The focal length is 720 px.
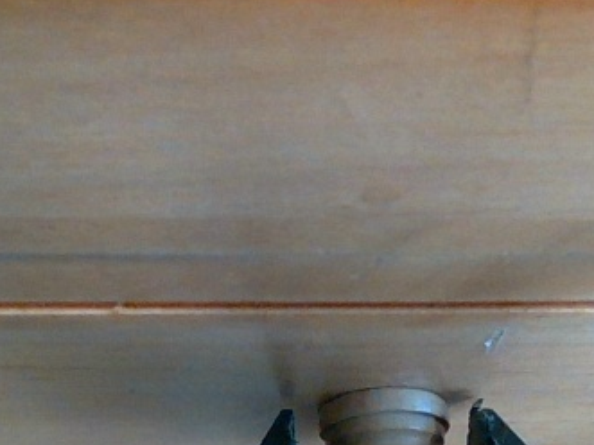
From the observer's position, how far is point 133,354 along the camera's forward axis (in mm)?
77

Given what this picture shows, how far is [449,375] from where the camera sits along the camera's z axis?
87 mm

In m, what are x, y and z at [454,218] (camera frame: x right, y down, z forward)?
(0.013, 0.000, 0.058)

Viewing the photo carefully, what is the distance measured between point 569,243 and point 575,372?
1.22 inches

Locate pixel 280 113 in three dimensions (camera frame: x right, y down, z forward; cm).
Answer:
(-0.1, -0.7, 4.9)

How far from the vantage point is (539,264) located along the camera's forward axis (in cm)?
6.4

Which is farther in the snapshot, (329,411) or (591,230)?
(329,411)

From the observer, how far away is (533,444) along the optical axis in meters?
0.111

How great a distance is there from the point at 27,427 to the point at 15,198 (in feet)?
0.174

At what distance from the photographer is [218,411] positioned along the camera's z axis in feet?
0.310

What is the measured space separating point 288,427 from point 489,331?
0.096 feet

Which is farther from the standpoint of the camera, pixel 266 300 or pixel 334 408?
pixel 334 408

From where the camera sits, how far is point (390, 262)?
0.209 feet

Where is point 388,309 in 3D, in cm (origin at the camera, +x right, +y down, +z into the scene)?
(0.9, 0.9, 7.2)

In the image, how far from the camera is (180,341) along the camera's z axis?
7.5 cm

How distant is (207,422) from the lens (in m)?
0.098

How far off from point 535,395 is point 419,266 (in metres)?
0.040

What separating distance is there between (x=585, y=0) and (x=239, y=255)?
34 millimetres

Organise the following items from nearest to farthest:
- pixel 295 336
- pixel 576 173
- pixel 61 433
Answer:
pixel 576 173, pixel 295 336, pixel 61 433

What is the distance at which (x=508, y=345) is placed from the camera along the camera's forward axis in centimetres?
7.9

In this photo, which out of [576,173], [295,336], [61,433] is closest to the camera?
[576,173]

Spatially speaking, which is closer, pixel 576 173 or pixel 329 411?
pixel 576 173
